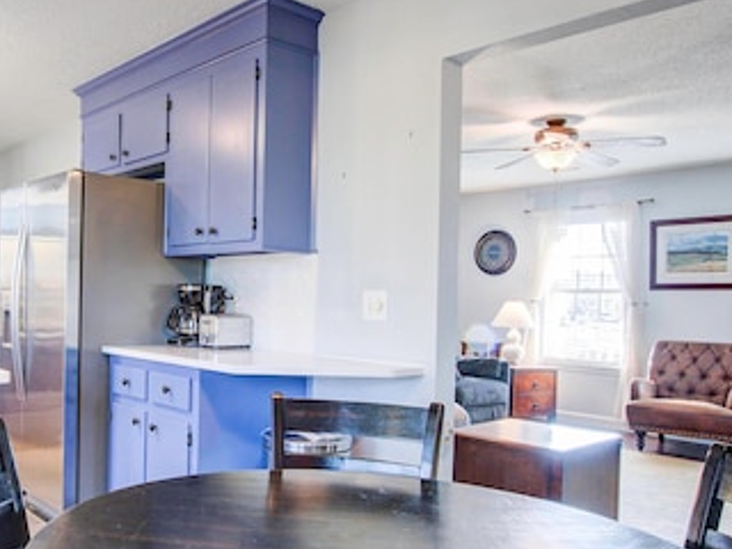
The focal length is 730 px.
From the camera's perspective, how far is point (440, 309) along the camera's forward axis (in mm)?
3003

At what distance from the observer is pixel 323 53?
349cm

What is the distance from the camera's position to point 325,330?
3.40m

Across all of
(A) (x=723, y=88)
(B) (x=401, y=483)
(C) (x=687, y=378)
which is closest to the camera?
(B) (x=401, y=483)

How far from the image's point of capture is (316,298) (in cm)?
346

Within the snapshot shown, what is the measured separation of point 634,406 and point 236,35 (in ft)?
16.3

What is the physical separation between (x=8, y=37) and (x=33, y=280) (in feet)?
4.15

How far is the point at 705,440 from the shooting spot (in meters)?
6.60

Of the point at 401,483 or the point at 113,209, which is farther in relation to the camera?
the point at 113,209

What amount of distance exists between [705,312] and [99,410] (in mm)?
5769

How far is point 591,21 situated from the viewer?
2716mm

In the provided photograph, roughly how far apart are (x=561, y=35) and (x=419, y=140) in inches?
24.1

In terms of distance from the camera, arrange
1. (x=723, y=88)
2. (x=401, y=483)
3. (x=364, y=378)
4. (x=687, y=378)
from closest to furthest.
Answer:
(x=401, y=483), (x=364, y=378), (x=723, y=88), (x=687, y=378)

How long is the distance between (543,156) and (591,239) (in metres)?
2.81

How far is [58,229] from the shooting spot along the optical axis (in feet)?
11.5

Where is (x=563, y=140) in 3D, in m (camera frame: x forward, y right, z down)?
(5.39, 1.29, -0.90)

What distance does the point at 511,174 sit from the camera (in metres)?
7.74

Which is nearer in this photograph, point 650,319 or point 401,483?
point 401,483

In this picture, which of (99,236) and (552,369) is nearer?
(99,236)

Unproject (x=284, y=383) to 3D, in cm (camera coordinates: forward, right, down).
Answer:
(307, -35, 46)

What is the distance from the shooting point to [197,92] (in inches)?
144

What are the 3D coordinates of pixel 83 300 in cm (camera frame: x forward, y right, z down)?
(341, -138, 13)

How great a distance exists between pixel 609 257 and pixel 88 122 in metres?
5.39
